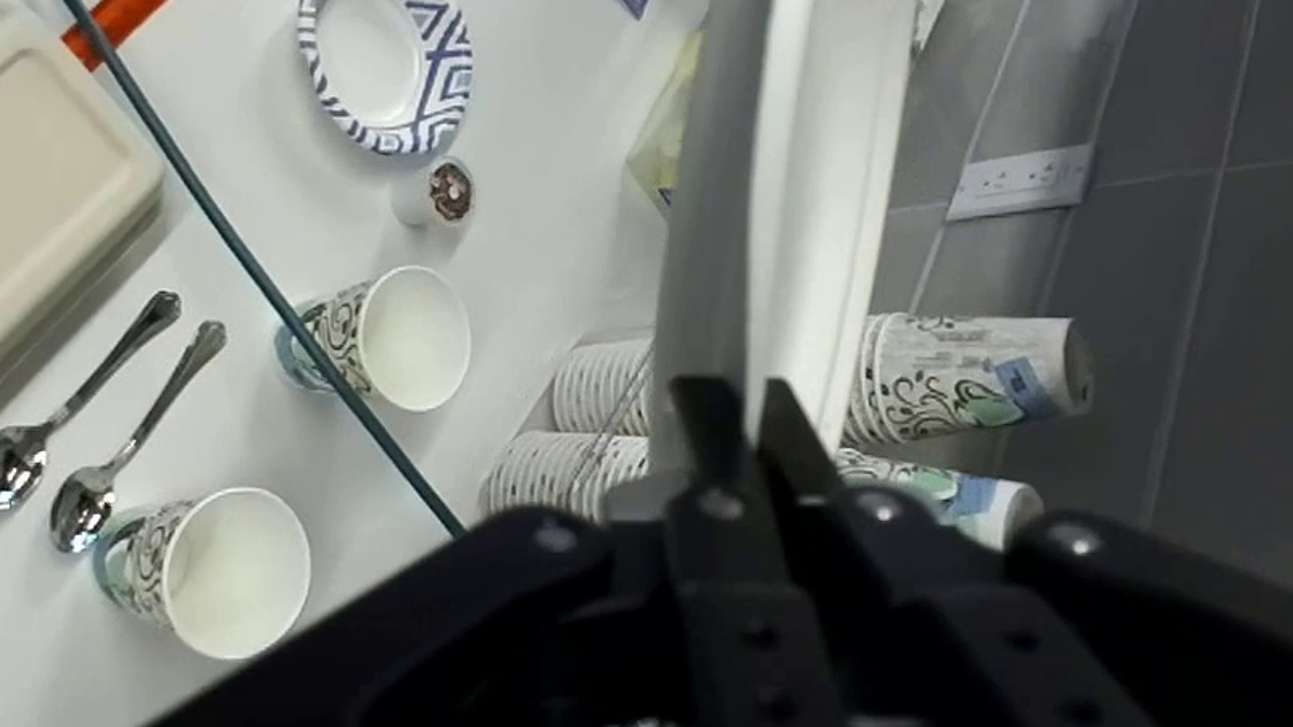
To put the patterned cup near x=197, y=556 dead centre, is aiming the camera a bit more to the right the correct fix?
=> no
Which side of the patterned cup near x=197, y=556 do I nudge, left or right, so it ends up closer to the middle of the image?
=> left
